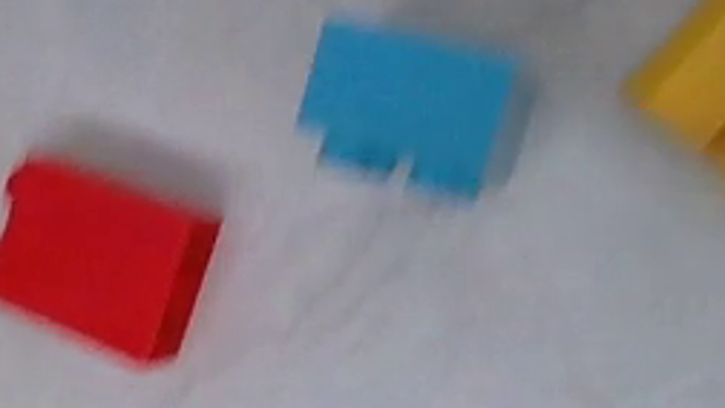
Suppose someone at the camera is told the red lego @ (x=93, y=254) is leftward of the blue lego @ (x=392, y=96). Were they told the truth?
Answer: yes
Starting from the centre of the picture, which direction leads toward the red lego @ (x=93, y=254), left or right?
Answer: left
